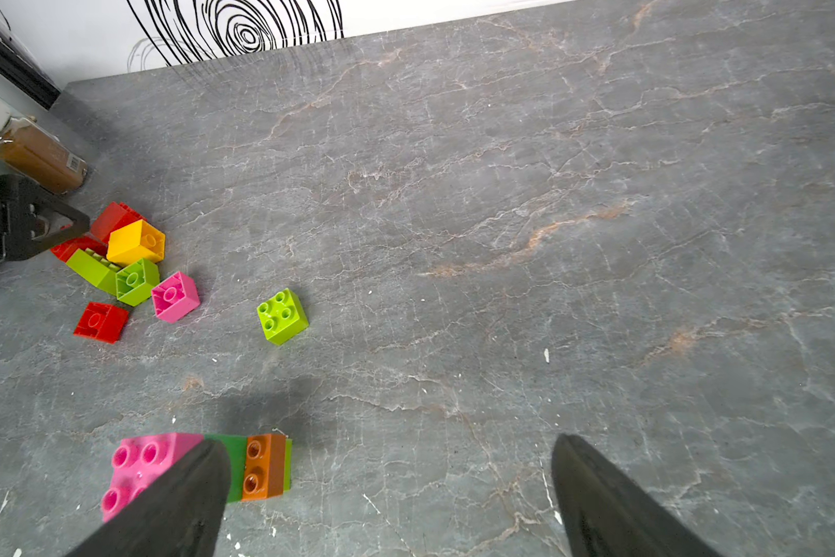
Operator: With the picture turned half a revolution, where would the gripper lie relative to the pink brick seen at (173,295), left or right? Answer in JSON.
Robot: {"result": "left"}
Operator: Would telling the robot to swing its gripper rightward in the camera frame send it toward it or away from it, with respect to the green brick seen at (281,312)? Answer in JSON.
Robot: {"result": "away from it"}
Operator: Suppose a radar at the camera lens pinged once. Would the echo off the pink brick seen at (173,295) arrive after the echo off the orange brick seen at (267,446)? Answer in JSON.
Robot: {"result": "yes"}
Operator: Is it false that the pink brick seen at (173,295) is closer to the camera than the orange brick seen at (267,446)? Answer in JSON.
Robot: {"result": "yes"}
